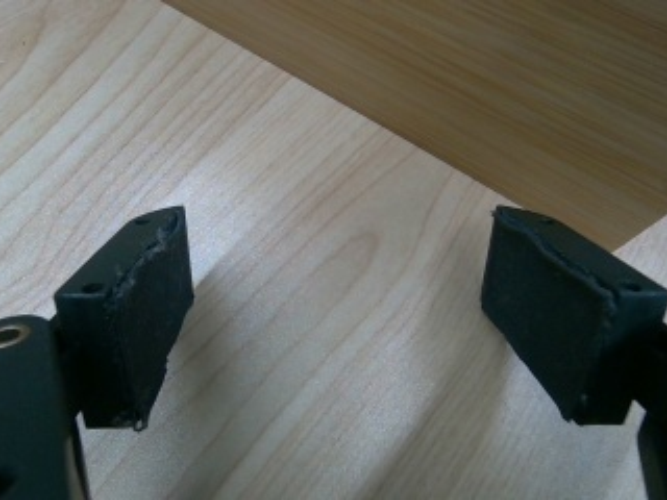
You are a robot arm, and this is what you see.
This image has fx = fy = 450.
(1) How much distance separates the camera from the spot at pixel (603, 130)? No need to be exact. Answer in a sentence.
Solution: Its depth is about 9 cm.
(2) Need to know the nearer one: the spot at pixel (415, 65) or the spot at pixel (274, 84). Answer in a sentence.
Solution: The spot at pixel (415, 65) is nearer the lens.
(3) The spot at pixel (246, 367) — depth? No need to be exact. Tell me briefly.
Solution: Around 10 cm.
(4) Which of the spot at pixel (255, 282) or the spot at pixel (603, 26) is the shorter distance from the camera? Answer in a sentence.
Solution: The spot at pixel (603, 26) sits closer.
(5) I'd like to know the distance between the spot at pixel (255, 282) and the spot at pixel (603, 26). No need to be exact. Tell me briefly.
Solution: About 8 cm, straight-line.
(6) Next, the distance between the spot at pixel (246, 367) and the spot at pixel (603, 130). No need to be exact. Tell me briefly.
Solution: Approximately 9 cm.
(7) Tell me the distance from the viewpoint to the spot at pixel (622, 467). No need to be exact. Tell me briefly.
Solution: Somewhere near 9 cm.
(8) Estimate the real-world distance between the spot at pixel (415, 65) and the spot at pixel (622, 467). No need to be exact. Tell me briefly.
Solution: roughly 9 cm
